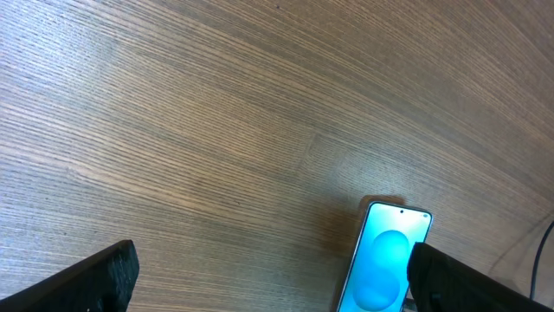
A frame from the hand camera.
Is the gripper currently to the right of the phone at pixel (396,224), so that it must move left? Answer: No
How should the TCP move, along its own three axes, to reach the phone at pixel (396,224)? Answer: 4.9 inches to the right; 4.7 inches down; 6.3 inches forward
